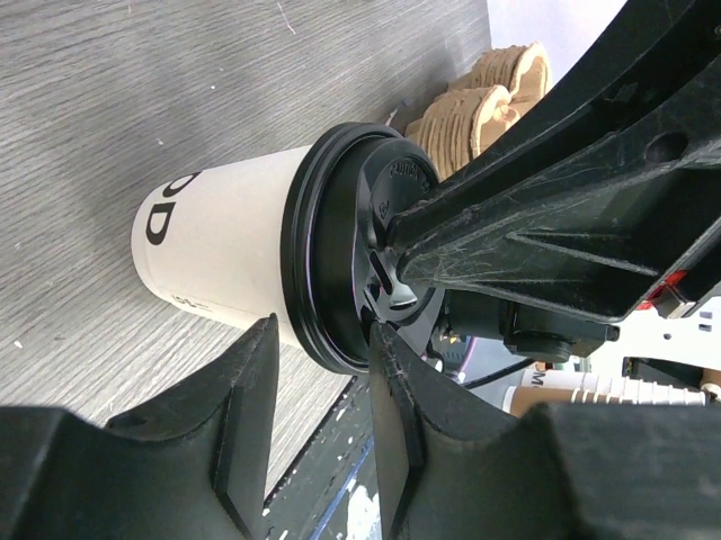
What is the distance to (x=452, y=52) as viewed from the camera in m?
0.498

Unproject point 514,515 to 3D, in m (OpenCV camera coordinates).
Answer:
(0.012, 0.020, 0.040)

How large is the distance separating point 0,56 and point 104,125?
4.1 cm

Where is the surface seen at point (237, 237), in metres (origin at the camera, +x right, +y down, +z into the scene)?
(-0.042, -0.011, 0.163)

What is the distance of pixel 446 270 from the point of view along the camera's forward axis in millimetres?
156

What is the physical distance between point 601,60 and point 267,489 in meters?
0.279

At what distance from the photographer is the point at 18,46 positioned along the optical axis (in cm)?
16.5

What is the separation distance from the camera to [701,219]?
14.3cm

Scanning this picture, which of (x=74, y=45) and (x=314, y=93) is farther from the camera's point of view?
(x=314, y=93)

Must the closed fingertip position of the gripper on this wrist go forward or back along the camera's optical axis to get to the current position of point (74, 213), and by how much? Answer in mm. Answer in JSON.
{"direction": "forward", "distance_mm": 37}

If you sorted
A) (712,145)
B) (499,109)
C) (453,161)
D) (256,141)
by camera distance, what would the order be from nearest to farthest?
(712,145) → (256,141) → (453,161) → (499,109)

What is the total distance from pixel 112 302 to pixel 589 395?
65.4 centimetres

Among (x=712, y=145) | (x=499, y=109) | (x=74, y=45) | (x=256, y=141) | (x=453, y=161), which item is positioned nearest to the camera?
(x=712, y=145)

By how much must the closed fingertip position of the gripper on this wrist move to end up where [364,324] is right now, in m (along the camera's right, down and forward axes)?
(0.014, -0.002, 0.000)

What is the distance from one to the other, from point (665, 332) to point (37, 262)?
423 mm

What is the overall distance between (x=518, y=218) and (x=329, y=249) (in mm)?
56

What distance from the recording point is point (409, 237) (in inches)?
6.24

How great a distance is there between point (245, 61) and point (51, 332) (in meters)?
0.169

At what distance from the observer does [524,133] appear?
6.17 inches

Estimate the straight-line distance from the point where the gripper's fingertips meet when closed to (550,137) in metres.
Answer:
0.093

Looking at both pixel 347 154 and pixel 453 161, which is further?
pixel 453 161

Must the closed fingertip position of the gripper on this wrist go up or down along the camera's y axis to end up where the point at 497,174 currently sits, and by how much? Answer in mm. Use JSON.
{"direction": "up", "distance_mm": 49}

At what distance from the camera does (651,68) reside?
14.7cm

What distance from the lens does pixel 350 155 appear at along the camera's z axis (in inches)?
6.15

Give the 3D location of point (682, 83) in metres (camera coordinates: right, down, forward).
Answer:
(0.096, -0.056, 0.151)

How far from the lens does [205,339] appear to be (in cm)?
24.7

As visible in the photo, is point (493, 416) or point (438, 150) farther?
point (438, 150)
